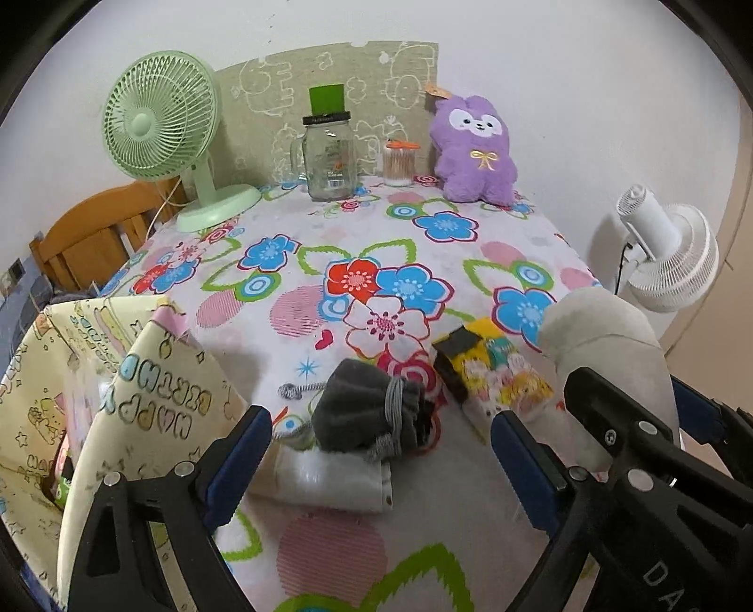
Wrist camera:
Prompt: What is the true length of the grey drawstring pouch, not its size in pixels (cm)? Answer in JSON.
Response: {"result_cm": 6.1}

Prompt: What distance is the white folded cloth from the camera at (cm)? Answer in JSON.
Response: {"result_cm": 12.6}

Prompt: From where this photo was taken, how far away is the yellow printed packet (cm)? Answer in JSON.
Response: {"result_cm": 15.8}

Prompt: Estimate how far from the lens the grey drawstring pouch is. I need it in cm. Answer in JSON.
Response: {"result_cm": 13.5}

